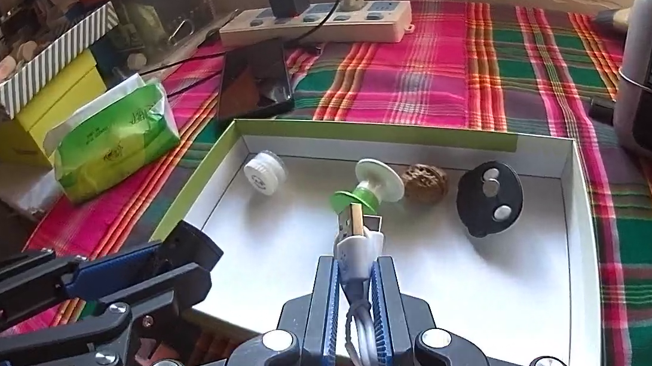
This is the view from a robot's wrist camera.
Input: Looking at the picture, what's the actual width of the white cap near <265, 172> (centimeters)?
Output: Around 2.6 centimeters across.
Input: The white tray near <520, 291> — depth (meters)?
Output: It's 0.174 meters away.
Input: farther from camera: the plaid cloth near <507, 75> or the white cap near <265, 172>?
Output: The more distant is the plaid cloth.
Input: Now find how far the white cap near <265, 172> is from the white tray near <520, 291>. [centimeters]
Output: That's roughly 17.1 centimeters.
